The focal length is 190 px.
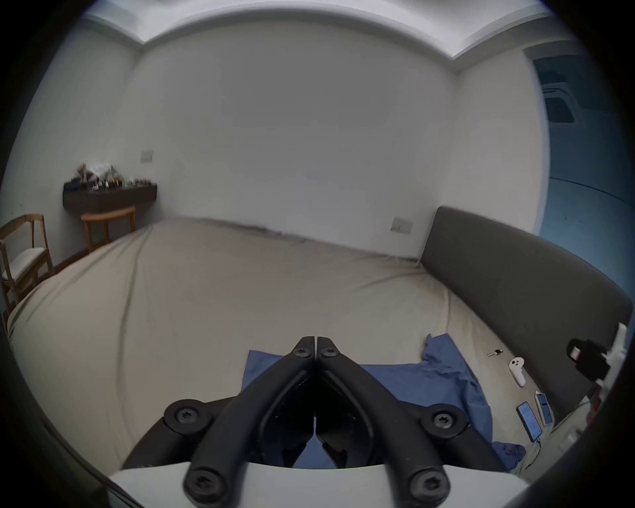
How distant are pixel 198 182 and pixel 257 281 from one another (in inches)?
40.57

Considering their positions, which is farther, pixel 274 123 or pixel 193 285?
pixel 274 123

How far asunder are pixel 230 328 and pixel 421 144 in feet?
5.212

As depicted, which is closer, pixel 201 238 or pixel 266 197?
pixel 201 238

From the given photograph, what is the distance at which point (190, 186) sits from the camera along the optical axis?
1156 millimetres

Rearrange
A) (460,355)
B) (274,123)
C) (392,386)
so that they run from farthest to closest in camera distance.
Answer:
1. (274,123)
2. (460,355)
3. (392,386)

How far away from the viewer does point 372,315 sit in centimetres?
63.4

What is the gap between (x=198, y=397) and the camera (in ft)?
0.788

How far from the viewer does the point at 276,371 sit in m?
0.071

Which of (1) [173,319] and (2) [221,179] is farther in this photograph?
(2) [221,179]

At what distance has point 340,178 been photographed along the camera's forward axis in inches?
47.43

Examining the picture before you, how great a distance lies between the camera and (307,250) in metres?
1.122

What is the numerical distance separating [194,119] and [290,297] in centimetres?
147.4

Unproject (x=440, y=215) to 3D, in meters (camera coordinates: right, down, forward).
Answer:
(0.917, -0.296, 1.194)

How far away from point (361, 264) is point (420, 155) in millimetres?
950

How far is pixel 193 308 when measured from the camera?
1.492ft

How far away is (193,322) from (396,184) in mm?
1395

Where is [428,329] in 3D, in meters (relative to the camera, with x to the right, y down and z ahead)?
(0.416, 0.281, 0.592)

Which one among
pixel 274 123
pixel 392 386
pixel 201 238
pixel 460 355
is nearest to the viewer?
pixel 392 386

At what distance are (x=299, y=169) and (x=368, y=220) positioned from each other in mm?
605

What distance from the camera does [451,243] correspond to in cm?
104.0

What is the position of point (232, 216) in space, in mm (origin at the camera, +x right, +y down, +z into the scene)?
(-614, -280, 1260)

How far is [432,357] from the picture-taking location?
45.5 centimetres
